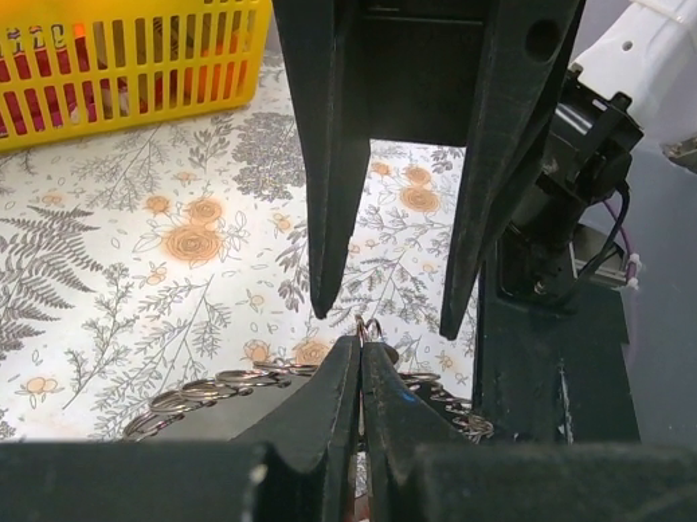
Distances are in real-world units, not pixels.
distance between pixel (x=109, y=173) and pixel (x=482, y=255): 0.411 metres
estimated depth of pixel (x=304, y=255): 0.436 metres
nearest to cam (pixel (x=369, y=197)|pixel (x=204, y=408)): pixel (x=204, y=408)
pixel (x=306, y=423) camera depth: 0.085 metres
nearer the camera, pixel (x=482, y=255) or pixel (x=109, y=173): pixel (x=482, y=255)
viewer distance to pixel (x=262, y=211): 0.467 metres
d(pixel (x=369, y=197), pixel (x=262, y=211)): 0.105 metres
